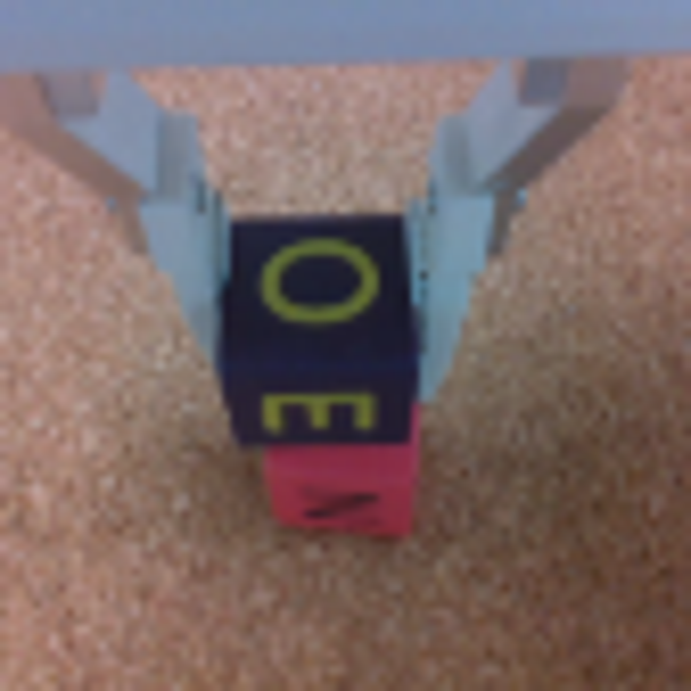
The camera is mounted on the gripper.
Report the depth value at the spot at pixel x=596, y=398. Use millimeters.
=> 253
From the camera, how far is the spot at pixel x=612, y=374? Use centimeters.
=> 25.8
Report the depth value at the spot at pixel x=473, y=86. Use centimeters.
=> 33.0
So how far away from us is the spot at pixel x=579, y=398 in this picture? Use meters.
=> 0.253
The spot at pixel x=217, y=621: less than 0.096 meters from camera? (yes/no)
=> No.
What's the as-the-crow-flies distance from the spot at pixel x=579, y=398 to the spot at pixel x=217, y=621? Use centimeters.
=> 11.9
